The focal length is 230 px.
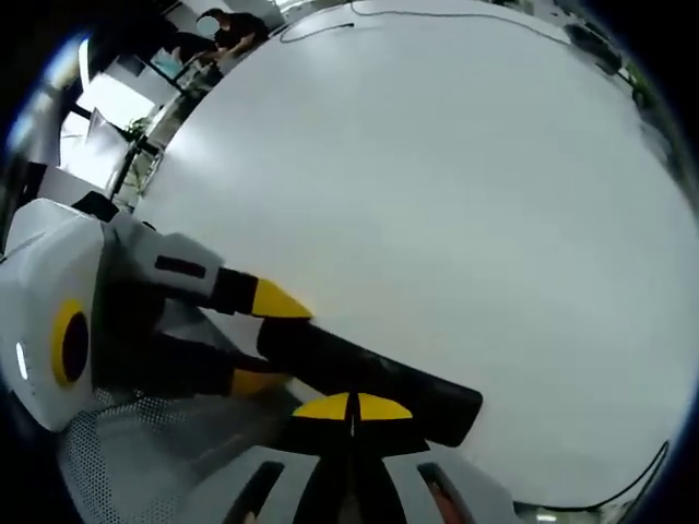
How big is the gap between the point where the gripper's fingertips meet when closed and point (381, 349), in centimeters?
1.8

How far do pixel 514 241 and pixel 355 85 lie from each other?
237mm

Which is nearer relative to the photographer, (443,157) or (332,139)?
(443,157)

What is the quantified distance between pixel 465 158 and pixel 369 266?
0.109 meters

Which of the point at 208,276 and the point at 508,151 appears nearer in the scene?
the point at 208,276

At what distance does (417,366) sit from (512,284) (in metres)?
0.075

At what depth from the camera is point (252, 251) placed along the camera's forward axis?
187mm

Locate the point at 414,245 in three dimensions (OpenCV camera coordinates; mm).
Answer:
(40, -23, 139)

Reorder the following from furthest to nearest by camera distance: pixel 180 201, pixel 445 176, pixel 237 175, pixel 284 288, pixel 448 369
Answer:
1. pixel 180 201
2. pixel 237 175
3. pixel 284 288
4. pixel 445 176
5. pixel 448 369

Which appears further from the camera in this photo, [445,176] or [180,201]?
[180,201]

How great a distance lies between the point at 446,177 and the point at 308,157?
123 millimetres

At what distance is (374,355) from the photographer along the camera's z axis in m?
0.120

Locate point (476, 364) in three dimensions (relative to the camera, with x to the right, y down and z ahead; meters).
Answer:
(0.073, 0.047, 0.113)

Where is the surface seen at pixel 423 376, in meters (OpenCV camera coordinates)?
(0.037, 0.048, 0.108)

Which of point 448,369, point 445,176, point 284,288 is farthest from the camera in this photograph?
point 284,288

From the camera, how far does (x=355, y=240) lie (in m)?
0.154

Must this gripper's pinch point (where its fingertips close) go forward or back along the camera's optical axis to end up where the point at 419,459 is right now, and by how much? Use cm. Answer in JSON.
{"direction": "back", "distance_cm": 7.7}

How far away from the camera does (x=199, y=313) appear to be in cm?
20.3

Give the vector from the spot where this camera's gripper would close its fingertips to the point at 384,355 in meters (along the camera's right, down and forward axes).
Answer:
(0.010, -0.012, 0.005)

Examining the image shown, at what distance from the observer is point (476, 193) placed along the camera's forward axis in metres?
0.130

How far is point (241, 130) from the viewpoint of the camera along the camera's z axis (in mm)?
255

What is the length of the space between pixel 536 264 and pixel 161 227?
0.489 m

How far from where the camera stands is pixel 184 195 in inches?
10.95

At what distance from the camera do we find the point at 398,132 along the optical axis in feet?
0.525

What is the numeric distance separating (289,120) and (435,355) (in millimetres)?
277

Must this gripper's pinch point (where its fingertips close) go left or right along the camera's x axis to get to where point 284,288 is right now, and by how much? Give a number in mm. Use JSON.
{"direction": "left", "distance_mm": 60}

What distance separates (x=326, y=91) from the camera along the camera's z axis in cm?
20.9
